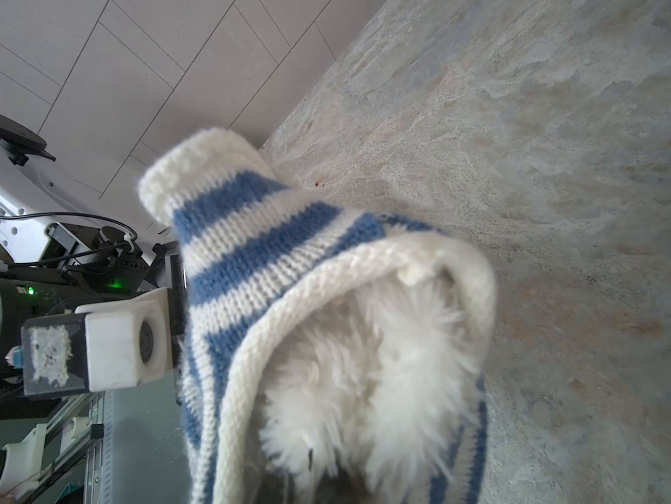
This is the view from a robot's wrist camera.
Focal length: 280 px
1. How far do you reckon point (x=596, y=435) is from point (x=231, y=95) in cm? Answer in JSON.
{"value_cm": 69}
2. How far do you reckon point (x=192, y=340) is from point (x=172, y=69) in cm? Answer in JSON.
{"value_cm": 61}
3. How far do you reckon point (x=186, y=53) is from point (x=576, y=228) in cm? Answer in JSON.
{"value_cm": 62}
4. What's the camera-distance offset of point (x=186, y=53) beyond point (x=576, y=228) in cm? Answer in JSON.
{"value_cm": 21}
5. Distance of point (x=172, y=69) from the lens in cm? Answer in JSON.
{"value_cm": 51}
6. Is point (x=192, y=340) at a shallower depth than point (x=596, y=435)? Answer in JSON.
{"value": true}
